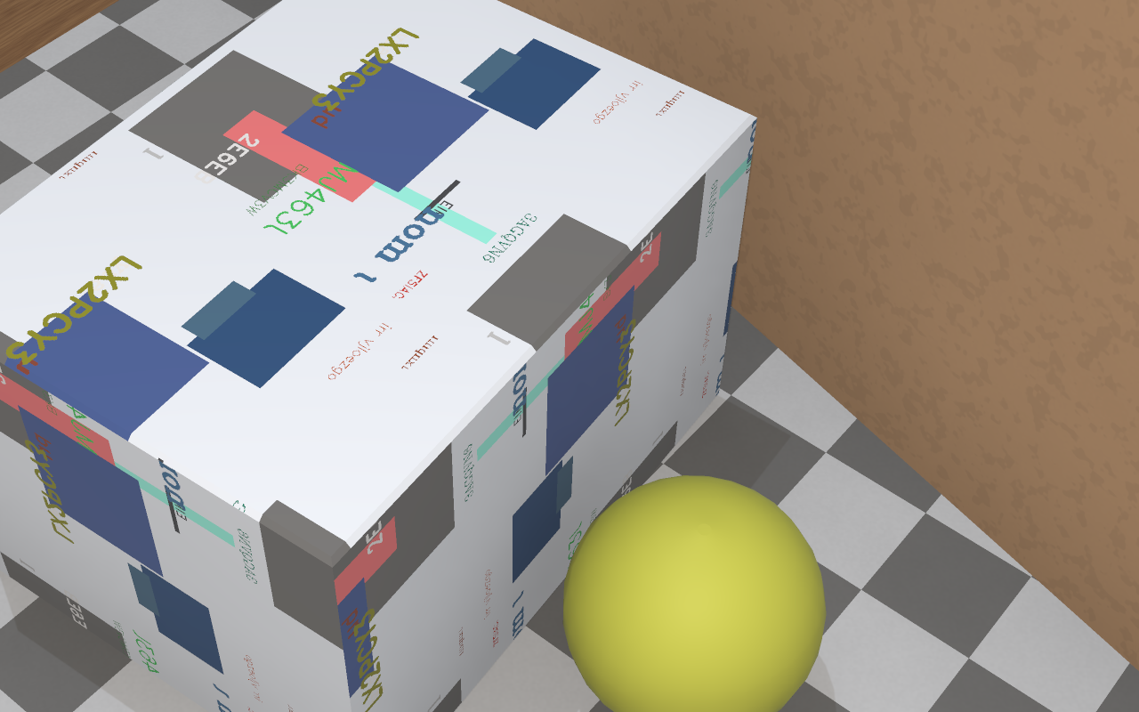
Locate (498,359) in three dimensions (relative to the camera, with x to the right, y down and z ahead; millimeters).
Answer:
(-9, 0, 235)

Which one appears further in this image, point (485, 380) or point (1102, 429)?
point (1102, 429)

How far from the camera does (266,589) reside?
0.23m

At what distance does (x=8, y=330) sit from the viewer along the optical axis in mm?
237

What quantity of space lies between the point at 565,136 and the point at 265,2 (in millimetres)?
152

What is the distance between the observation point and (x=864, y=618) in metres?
0.29

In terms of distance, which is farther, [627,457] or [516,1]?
[516,1]

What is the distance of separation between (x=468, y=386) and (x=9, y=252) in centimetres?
6.9

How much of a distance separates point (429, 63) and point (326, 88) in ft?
0.06

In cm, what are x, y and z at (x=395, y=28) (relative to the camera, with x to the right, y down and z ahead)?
(-2.8, -5.3, 28.2)

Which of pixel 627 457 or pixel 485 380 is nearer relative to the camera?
pixel 485 380

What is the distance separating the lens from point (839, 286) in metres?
0.30

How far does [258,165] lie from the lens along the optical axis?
0.851ft

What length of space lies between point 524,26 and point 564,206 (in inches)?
1.67

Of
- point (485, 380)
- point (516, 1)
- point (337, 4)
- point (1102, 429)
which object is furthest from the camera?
point (516, 1)

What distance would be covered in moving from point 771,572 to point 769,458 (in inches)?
2.44

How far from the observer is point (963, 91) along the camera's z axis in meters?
0.26

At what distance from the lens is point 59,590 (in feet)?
0.92

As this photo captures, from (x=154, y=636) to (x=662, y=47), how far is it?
135 mm

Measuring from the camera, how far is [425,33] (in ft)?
0.92

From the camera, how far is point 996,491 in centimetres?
29.4

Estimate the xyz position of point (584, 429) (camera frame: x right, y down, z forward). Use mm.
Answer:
(2, 11, 268)

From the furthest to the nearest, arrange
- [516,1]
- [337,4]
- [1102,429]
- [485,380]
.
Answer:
1. [516,1]
2. [337,4]
3. [1102,429]
4. [485,380]
